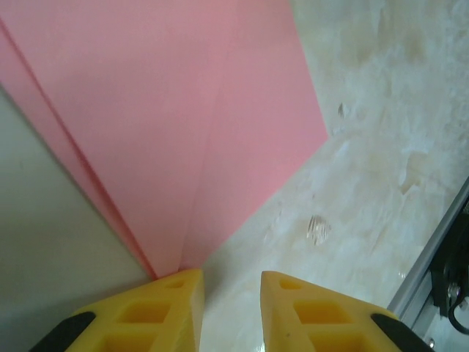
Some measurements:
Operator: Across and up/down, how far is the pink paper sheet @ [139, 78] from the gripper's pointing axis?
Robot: Left 2.5 centimetres and up 6.2 centimetres
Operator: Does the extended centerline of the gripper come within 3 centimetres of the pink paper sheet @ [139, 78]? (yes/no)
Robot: No
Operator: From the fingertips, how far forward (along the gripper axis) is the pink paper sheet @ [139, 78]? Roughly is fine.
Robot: 1 centimetre
